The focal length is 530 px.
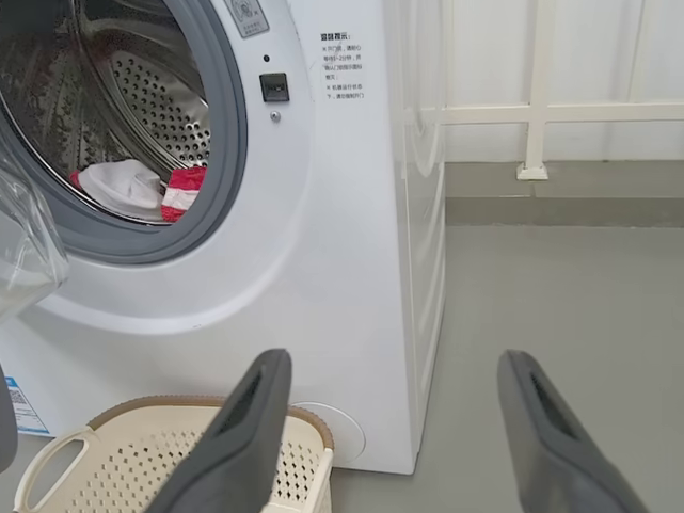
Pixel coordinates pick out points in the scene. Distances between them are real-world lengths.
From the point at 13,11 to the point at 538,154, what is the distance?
0.983m

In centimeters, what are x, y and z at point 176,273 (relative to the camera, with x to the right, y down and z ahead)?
(-17.0, 1.9, 54.9)

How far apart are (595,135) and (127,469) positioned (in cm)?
122.7

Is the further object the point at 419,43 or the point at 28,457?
the point at 28,457

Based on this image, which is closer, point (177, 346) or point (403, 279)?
point (403, 279)

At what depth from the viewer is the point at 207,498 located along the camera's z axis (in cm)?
6.5

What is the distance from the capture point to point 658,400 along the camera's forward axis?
2.216 ft

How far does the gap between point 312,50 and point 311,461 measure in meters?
0.414

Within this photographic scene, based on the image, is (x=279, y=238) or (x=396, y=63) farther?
(x=279, y=238)

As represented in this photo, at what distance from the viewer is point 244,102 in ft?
1.445

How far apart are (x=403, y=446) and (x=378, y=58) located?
1.331 feet

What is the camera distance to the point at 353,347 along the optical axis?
51.6 centimetres

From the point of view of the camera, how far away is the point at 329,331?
0.514 metres

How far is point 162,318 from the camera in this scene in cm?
57.8

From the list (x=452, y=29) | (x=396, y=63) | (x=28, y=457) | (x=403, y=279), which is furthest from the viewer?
(x=452, y=29)

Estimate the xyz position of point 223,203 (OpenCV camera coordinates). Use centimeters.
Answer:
(-10.9, -4.8, 48.9)

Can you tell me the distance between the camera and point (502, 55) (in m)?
1.160

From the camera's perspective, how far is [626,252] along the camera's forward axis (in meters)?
1.017

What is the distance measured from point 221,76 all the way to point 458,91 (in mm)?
869

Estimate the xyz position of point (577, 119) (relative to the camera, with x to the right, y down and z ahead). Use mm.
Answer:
(515, -299, 1133)

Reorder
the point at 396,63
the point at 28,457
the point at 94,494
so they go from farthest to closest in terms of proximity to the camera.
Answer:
the point at 28,457 → the point at 94,494 → the point at 396,63

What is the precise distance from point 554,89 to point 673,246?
0.441m

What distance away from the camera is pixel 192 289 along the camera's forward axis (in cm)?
55.3
